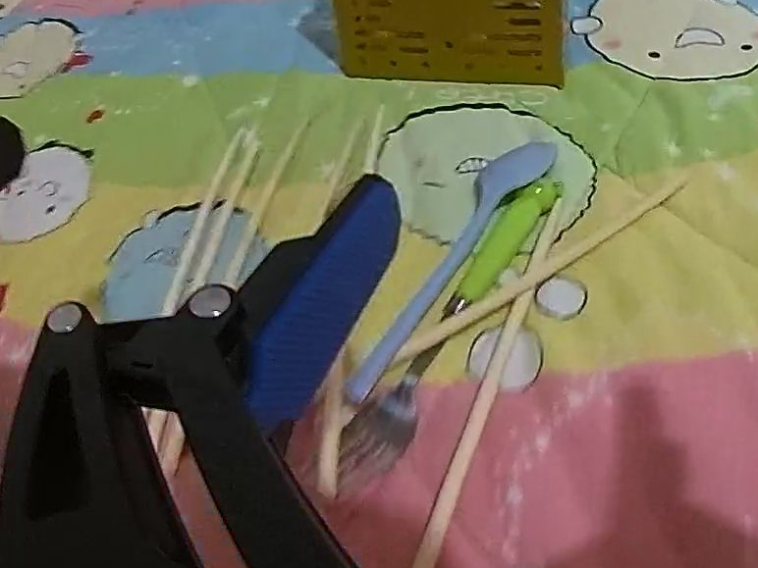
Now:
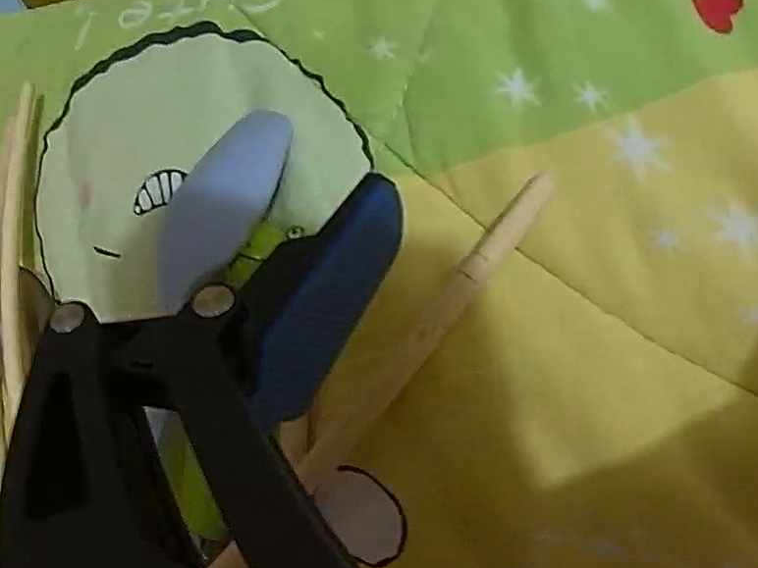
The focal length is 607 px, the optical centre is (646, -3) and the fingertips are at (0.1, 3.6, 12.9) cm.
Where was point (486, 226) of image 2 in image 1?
[647, 194]
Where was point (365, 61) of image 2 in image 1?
[595, 131]
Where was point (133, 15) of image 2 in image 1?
[446, 93]
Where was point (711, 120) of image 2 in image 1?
out of view
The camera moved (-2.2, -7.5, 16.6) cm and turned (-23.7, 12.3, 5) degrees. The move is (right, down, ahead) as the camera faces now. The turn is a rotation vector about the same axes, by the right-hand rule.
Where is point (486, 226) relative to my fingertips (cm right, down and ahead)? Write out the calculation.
Match in image 1: (647, 194)
Lens distortion: large, but it has little effect on this depth
Without the rotation = (647, 194) rotated by (23.7, -12.3, -5) degrees = (522, -58)
Disparity in y = -58 - 226 = -284 px
Pixels from centre = -58 - (-3) = -55 px
Depth = (focal length × move down - pixels from centre × move ahead) / disparity = (607 × (-7.5) - (-55) × 16.6) / (-284) = (-4552.5 - (-913)) / (-284) = -3639.5 / (-284) = 12.8 cm
Right of the camera ≈ -3.7 cm
Down from the camera ≈ 5.2 cm
From the fingertips = (right, down, depth) - fingertips = (-3.7, 5.2, 12.8) - (0.1, 3.6, 12.9) = (-3.8, 1.6, -0.1) cm
Between the fingers? maybe
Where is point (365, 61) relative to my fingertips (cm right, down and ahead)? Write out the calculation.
Match in image 1: (595, 131)
Lens distortion: large, but it has little effect on this depth
Without the rotation = (595, 131) rotated by (23.7, -12.3, -5) degrees = (459, -114)
Disparity in y = -114 - 61 = -175 px
Pixels from centre = -114 - (-3) = -111 px
Depth = (focal length × move down - pixels from centre × move ahead) / disparity = (607 × (-7.5) - (-111) × 16.6) / (-175) = (-4552.5 - (-1842.6)) / (-175) = -2709.9 / (-175) = 15.5 cm
Right of the camera ≈ -7.8 cm
Down from the camera ≈ 1.8 cm
From the fingertips = (right, down, depth) - fingertips = (-7.8, 1.8, 15.5) - (0.1, 3.6, 12.9) = (-7.9, -1.8, 2.6) cm
Between the fingers? no
